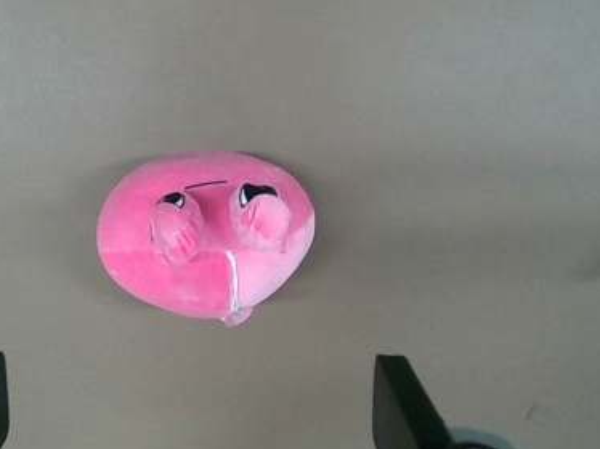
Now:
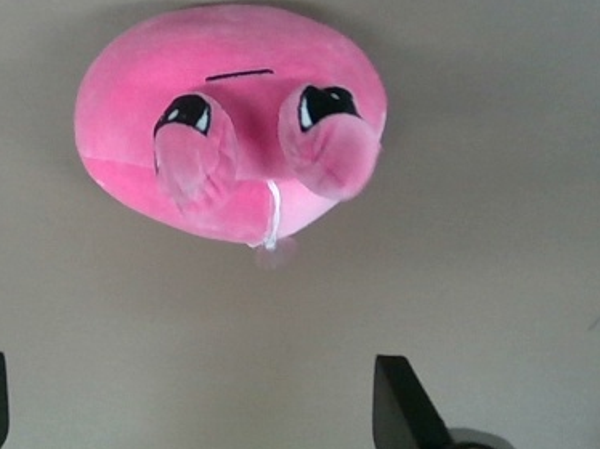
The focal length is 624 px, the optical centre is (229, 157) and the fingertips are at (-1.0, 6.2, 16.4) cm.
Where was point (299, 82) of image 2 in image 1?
[242, 183]
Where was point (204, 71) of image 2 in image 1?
[183, 183]
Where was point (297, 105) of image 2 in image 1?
[239, 193]
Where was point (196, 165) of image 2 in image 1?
[174, 224]
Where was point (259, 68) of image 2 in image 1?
[218, 180]
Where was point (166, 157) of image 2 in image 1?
[156, 222]
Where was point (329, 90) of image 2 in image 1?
[261, 186]
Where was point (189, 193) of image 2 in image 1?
[170, 242]
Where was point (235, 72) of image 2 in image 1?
[202, 183]
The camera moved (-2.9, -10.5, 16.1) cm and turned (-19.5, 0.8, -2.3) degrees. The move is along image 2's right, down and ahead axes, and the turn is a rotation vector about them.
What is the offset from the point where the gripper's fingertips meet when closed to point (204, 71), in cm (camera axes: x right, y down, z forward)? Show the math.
Match in image 1: (183, 183)
Lens distortion: small
Without the rotation = (183, 183) rotated by (19.5, -0.8, 2.3) degrees = (175, -37)
Parallax in y = -37 - 71 = -108 px
Pixels from centre = -37 - 157 = -194 px
Depth = (focal length * move down - pixels from centre * move ahead) / parallax = (624 * (-10.5) - (-194) * 16.1) / (-108) = (-6552 - (-3123.4)) / (-108) = -3428.6 / (-108) = 31.7 cm
Right of the camera = (x - centre x) * depth / focal length = (204 - 229) * 31.7 / 624 = -1.3 cm
Down from the camera = (y - centre y) * depth / focal length = (71 - 157) * 31.7 / 624 = -4.4 cm
From the fingertips = (right, down, depth) - fingertips = (-1.3, -4.4, 31.7) - (-1.0, 6.2, 16.4) = (-0.3, -10.6, 15.3) cm
Is that point where the fingertips would close? no
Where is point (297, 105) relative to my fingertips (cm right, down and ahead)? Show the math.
Match in image 1: (239, 193)
Lens distortion: small
Without the rotation = (239, 193) rotated by (19.5, -0.8, 2.3) degrees = (233, -24)
Parallax in y = -24 - 105 = -129 px
Pixels from centre = -24 - 157 = -181 px
Depth = (focal length * move down - pixels from centre * move ahead) / parallax = (624 * (-10.5) - (-181) * 16.1) / (-129) = (-6552 - (-2914.1)) / (-129) = -3637.9 / (-129) = 28.2 cm
Right of the camera = (x - centre x) * depth / focal length = (297 - 229) * 28.2 / 624 = 3.1 cm
Down from the camera = (y - centre y) * depth / focal length = (105 - 157) * 28.2 / 624 = -2.3 cm
From the fingertips = (right, down, depth) - fingertips = (3.1, -2.3, 28.2) - (-1.0, 6.2, 16.4) = (4.1, -8.5, 11.8) cm
Is that point where the fingertips would close? no
